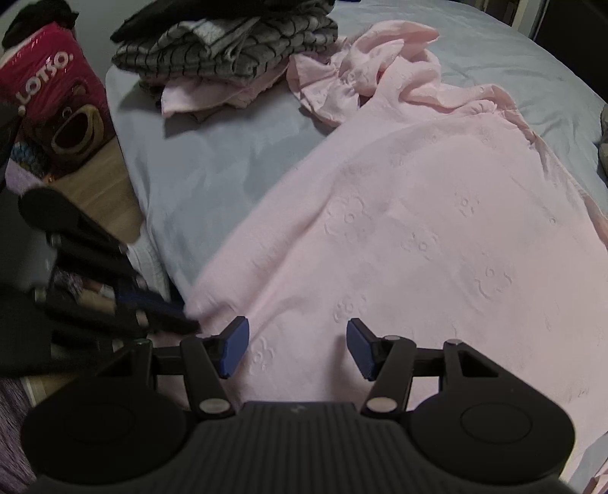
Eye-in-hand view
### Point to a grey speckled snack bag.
grey speckled snack bag not found

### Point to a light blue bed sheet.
(212, 152)

